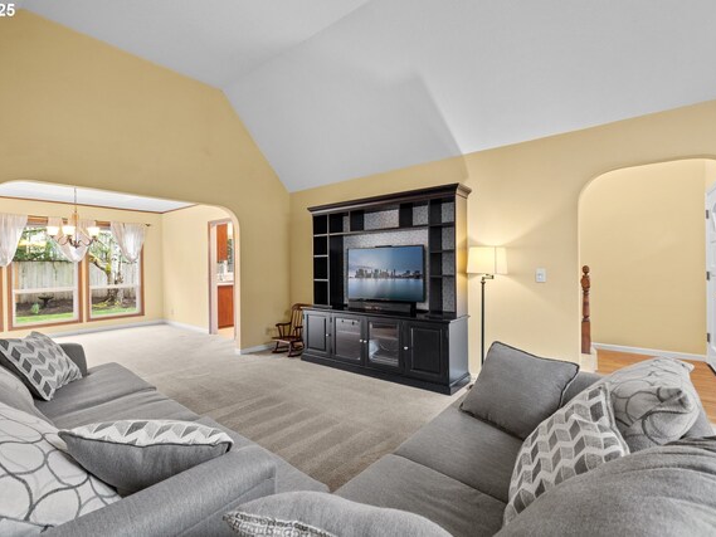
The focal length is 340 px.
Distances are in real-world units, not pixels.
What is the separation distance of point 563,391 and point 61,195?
8.00 m

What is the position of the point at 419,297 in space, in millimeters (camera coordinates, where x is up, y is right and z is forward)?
(-349, 749, 4144)

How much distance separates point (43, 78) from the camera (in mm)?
3409

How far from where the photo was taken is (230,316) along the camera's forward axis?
300 inches

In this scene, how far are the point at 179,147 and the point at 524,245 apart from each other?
171 inches

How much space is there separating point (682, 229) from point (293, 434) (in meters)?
5.45

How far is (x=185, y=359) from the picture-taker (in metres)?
4.96

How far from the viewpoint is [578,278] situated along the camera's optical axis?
3.36 m

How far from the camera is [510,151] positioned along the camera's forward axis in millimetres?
3691

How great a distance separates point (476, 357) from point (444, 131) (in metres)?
2.61

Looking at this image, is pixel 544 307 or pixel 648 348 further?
pixel 648 348

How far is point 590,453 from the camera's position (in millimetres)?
1015

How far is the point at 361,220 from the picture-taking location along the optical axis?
4.90m

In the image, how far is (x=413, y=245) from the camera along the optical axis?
420cm

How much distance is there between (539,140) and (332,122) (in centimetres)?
241

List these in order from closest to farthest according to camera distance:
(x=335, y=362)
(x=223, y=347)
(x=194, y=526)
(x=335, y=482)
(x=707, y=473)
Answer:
1. (x=707, y=473)
2. (x=194, y=526)
3. (x=335, y=482)
4. (x=335, y=362)
5. (x=223, y=347)

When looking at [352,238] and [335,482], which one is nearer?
[335,482]

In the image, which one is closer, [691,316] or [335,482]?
[335,482]

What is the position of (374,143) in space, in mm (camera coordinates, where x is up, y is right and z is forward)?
(1597, 212, 4385)

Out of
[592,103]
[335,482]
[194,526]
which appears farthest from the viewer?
[592,103]

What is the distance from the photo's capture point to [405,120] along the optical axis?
3.93 meters

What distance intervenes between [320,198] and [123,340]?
4.51 m

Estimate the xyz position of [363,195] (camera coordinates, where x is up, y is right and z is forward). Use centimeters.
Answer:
(105, 7, 492)
